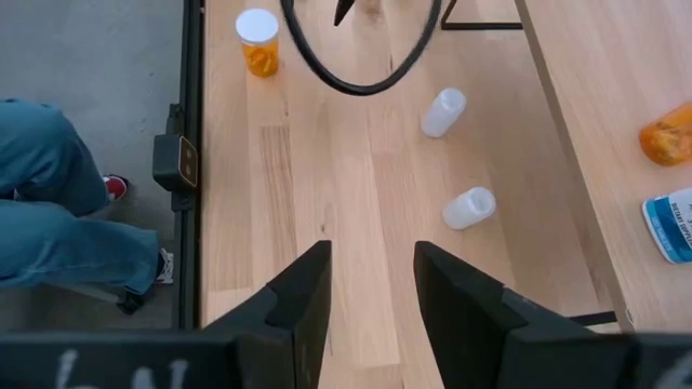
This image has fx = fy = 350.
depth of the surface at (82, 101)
That's 49.4 inches.
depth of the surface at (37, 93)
That's 49.0 inches.
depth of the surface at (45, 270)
That's 24.6 inches.
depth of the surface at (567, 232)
That's 16.3 inches.
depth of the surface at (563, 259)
That's 15.8 inches.
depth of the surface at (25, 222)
That's 23.2 inches.
